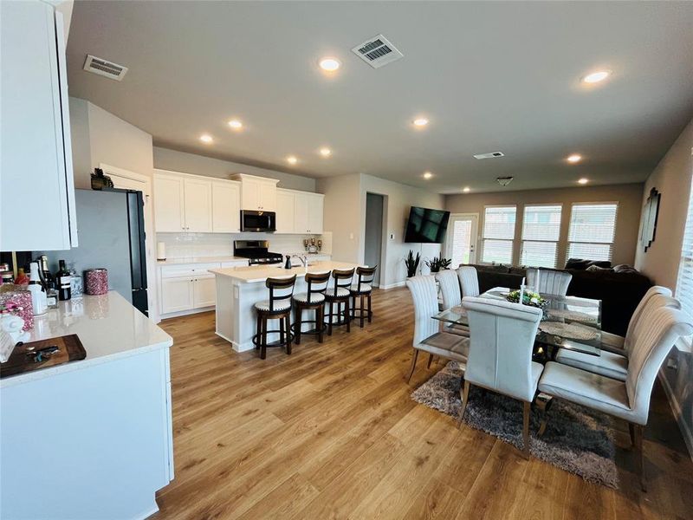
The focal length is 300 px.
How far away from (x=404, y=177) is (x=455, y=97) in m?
3.89

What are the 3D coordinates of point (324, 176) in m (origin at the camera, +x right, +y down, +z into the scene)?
(-0.50, -1.89, 6.71)

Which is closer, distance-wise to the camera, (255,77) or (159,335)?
(159,335)

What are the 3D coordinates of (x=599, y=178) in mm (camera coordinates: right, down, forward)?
(5238, -1674, 6117)

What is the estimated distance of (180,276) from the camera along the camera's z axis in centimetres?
449

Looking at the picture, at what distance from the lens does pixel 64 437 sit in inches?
46.9

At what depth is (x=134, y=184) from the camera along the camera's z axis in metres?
3.72

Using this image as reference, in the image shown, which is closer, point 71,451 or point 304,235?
point 71,451

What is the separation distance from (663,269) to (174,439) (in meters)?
5.00

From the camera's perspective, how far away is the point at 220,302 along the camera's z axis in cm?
370

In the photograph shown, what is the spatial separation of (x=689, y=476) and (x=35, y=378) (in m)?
3.45

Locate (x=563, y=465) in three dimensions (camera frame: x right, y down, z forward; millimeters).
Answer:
(1364, 1293, 1859)

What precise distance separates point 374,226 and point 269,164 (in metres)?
3.20

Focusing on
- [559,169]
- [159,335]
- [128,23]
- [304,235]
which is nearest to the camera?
[159,335]

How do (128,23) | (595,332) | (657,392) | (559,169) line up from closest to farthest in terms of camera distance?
1. (128,23)
2. (595,332)
3. (657,392)
4. (559,169)

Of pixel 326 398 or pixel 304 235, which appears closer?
pixel 326 398

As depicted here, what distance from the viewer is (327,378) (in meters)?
2.86

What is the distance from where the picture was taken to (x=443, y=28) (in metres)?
1.76

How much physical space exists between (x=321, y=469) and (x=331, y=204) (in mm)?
5608

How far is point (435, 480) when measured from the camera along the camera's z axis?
1.75 meters

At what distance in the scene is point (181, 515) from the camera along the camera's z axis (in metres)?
1.49

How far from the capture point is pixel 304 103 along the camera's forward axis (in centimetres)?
287

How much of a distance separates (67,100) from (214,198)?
4.01m
